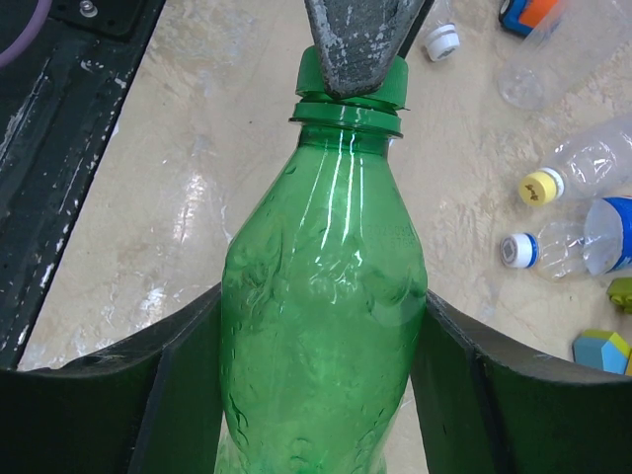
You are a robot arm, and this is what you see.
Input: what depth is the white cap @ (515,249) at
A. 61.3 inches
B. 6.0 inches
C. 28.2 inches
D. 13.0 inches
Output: D
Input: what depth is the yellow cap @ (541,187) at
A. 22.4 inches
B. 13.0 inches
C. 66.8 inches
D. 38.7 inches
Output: B
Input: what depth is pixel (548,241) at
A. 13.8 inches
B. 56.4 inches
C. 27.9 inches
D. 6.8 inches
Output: A
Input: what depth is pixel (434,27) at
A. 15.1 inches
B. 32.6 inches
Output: A
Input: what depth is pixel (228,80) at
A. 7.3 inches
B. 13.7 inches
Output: B
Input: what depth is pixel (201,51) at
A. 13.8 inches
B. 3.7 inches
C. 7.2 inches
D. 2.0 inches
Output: A
